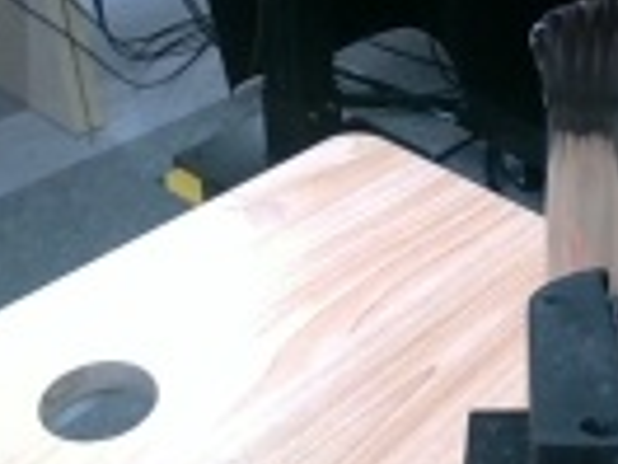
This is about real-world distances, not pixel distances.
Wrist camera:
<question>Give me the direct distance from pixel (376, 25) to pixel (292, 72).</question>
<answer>18.7cm.</answer>
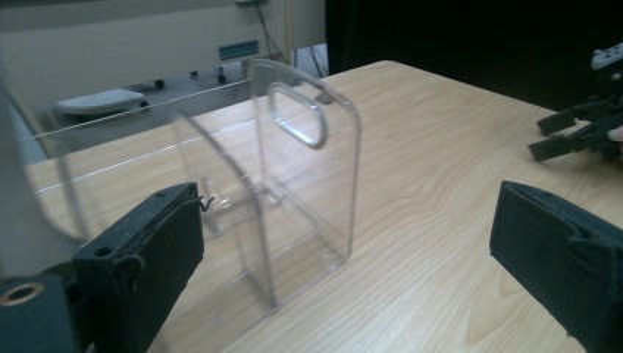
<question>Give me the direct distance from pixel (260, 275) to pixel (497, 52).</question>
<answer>127.0cm.</answer>
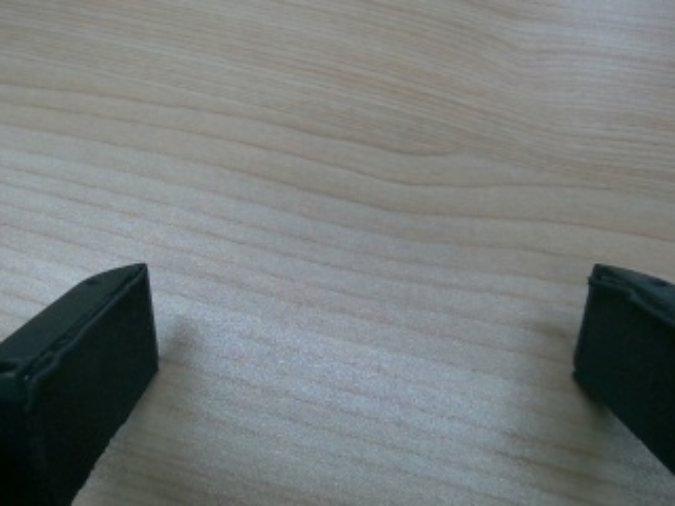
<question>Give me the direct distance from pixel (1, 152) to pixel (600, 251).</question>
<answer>15.7cm.</answer>
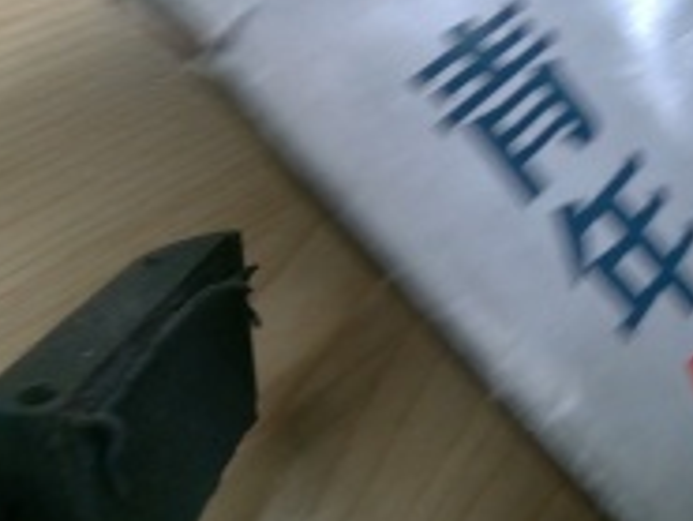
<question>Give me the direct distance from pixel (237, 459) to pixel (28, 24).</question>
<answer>8.9cm.</answer>
